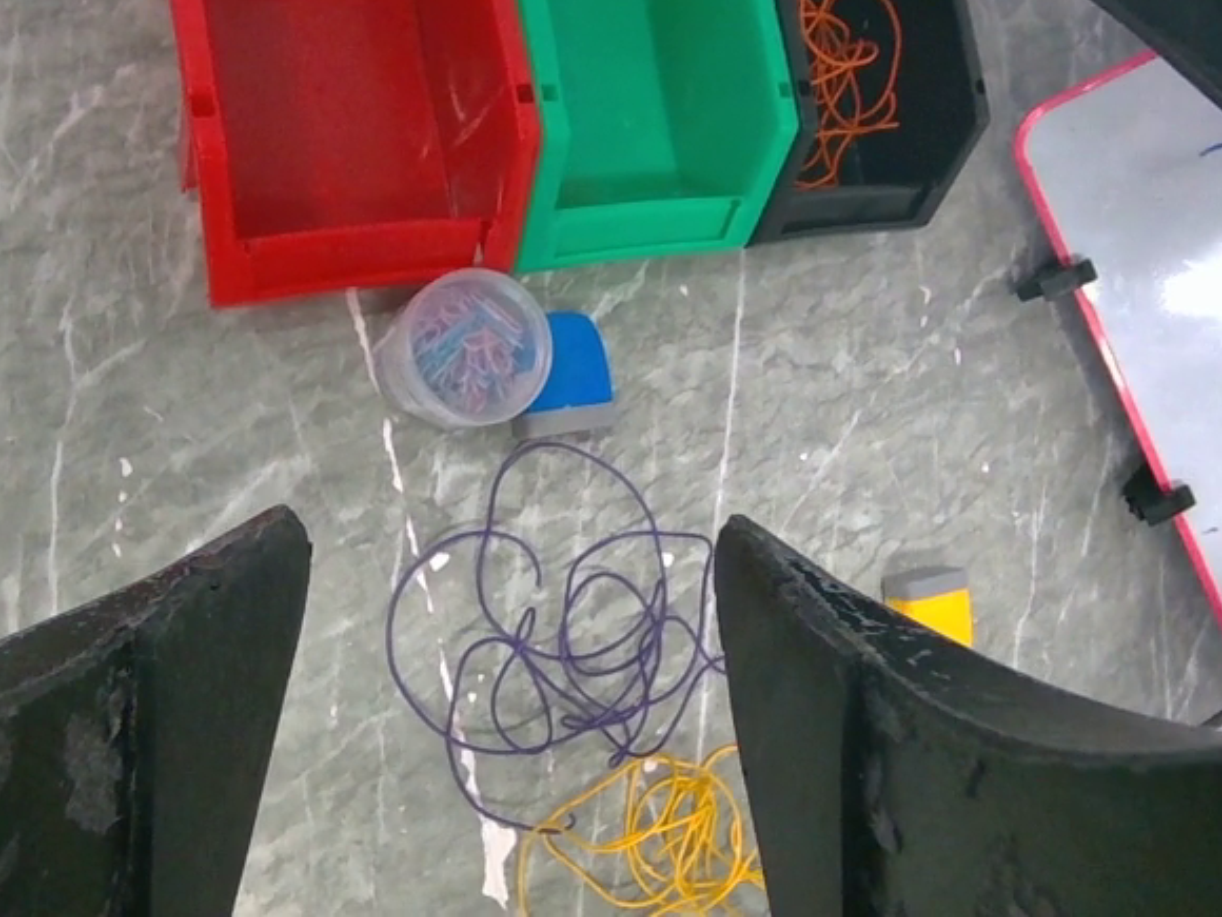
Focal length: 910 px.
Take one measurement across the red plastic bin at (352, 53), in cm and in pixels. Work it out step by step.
Real size: about 12.2 cm
Edge pixels: (181, 108), (527, 61)
Apparent size = sqrt((527 - 181)^2 + (108 - 61)^2) = 349 px
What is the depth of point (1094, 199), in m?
0.52
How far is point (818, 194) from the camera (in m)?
0.43
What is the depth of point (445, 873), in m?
0.38
